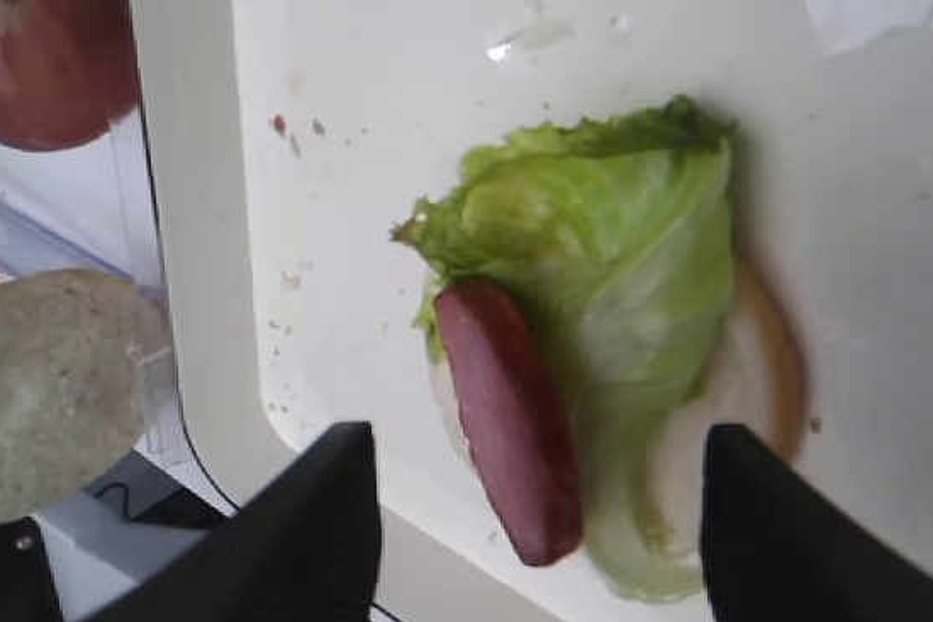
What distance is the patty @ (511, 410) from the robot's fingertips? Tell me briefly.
Measured from the fingertips, the patty @ (511, 410) is 38 millimeters away.
